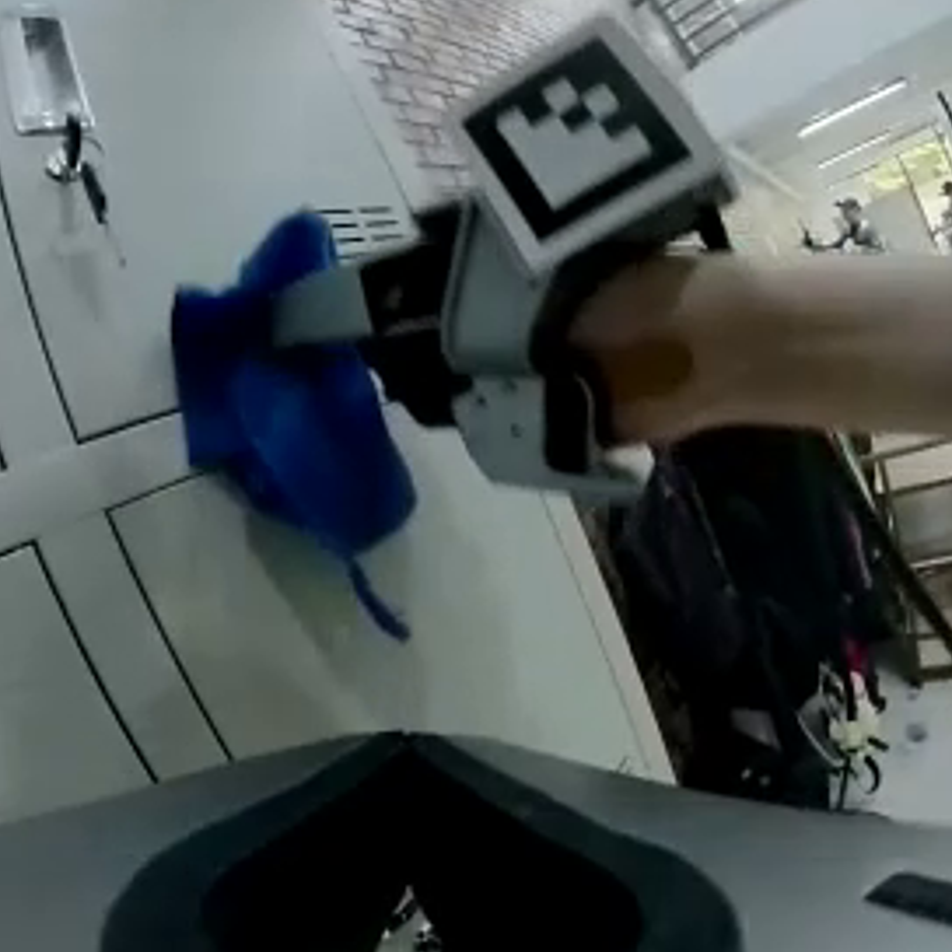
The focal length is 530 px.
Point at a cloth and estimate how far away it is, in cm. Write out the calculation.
Position in the image: (292, 411)
Edges: (208, 471), (384, 413)
Apparent size = √((384 − 208)² + (471 − 413)²) = 185 px
Actual size ≈ 8.6 cm
Depth = focal length × actual size / apparent size = 530 × 8.6 / 185 = 24.6 cm
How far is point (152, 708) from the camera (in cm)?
19.3
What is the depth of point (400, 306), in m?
0.19
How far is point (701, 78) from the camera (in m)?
3.48
